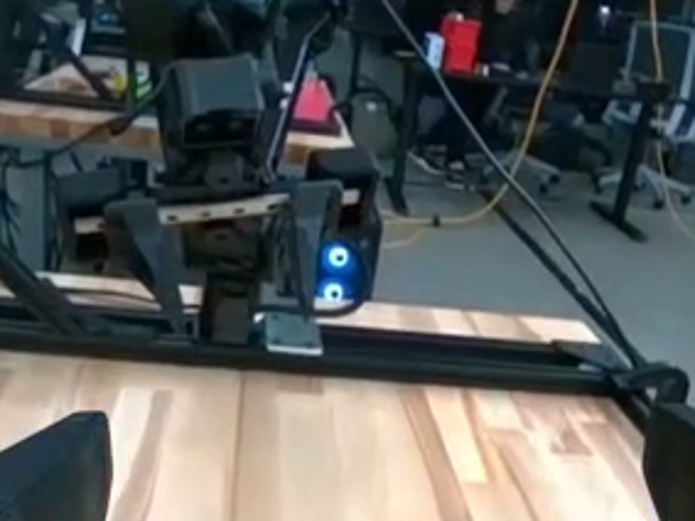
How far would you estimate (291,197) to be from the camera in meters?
0.479

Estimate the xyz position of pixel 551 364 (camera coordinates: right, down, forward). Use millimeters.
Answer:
(196, 102, 778)

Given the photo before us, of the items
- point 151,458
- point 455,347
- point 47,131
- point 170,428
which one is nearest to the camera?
point 151,458

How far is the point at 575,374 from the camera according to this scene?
75.7 centimetres

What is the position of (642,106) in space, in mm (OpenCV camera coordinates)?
(1624, -841, 4544)

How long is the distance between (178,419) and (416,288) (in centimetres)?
269.5

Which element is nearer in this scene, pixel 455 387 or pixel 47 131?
pixel 455 387

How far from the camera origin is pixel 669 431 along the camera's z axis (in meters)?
0.113

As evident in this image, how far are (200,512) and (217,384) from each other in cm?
17.7

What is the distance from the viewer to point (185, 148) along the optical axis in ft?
1.493

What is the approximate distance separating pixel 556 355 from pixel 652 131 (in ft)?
14.121

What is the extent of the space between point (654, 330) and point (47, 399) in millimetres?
3095

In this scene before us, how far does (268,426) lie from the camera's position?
629mm

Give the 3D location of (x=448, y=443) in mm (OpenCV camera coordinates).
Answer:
(80, 148, 641)

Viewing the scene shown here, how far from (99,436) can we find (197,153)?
1.220ft

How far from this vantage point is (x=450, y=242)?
395.6cm

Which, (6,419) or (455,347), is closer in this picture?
(6,419)

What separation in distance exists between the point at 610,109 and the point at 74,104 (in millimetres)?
3818

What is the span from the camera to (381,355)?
29.38 inches

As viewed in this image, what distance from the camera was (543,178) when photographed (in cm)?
520.3

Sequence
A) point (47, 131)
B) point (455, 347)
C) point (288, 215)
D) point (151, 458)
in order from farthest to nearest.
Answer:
point (47, 131), point (455, 347), point (151, 458), point (288, 215)

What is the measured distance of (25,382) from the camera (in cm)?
64.0

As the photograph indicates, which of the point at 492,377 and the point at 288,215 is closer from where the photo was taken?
the point at 288,215
